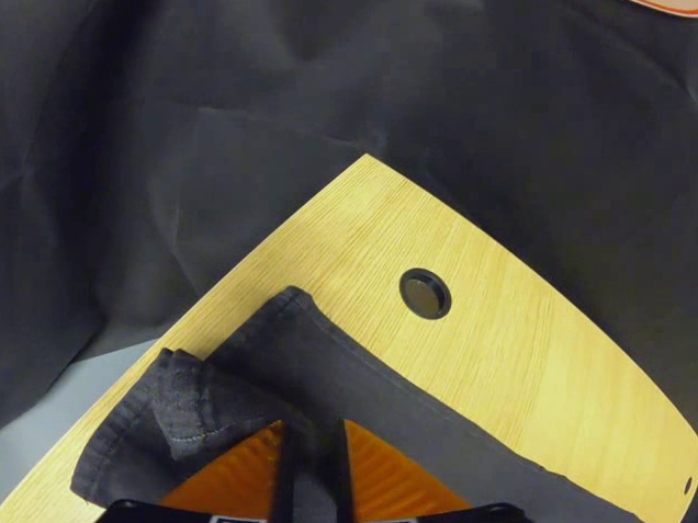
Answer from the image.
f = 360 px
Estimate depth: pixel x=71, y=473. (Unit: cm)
13.2 cm
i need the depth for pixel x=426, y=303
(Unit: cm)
33.2 cm
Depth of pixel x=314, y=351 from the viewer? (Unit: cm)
25.2 cm
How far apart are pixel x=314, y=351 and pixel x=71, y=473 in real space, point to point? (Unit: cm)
20.9 cm
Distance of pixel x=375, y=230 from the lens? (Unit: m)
0.369 m
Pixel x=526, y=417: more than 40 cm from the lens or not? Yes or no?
no
